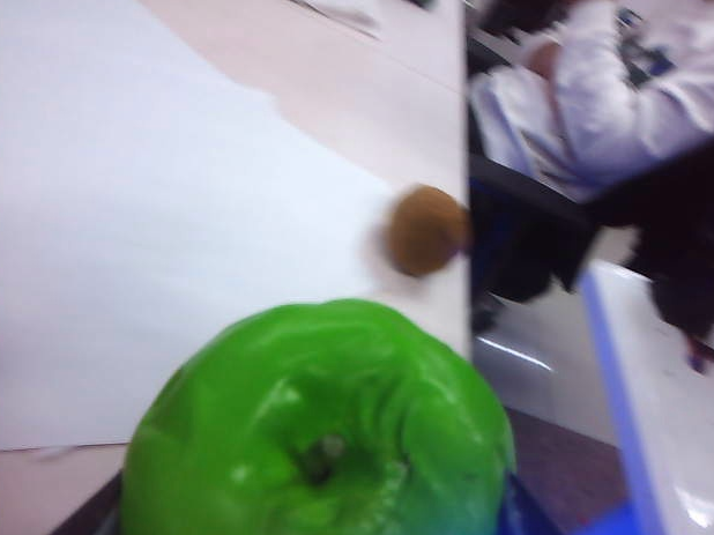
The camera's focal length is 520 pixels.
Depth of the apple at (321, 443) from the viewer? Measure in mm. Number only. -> 81
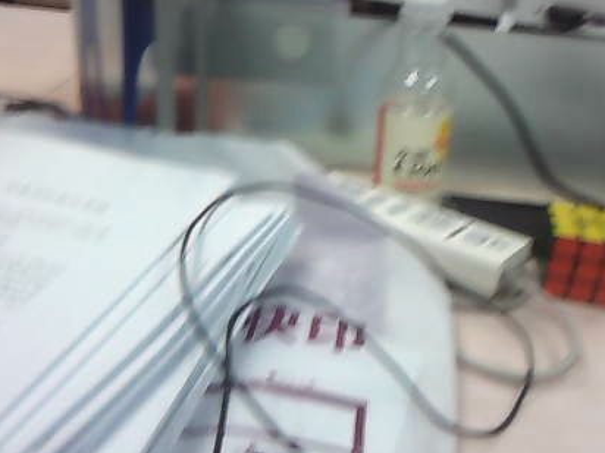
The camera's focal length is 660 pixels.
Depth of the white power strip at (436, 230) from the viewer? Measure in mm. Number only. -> 507
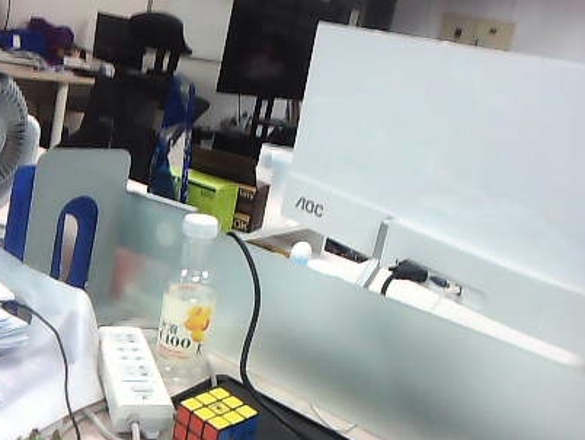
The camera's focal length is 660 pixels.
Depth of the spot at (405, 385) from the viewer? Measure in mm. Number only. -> 749
